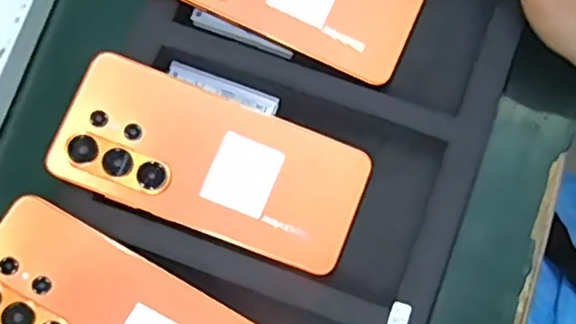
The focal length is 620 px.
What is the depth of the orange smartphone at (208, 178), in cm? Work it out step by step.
Edge pixels: (68, 110), (353, 221)
Real span parallel to the image plane ≈ 17.4 cm
Apparent span = √((353 − 68)² + (221 − 110)²) = 306 px
Depth = focal length × real span ÷ apparent span = 620 × 17.4 ÷ 306 = 35.3 cm
